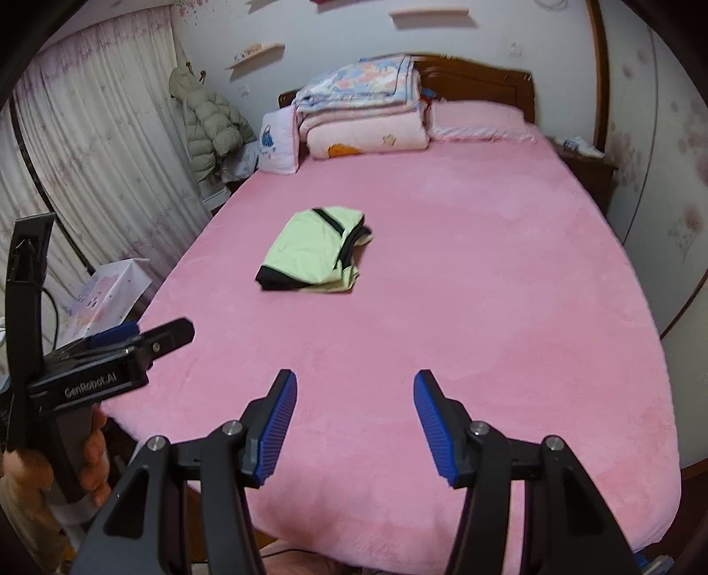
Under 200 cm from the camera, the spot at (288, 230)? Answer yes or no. yes
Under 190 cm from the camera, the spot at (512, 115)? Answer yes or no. yes
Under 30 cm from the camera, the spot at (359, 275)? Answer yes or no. no
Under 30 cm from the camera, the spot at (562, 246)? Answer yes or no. no
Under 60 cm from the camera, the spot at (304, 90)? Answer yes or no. no
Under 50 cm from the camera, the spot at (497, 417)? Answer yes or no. yes
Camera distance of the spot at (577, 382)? It's about 37.1 cm away.
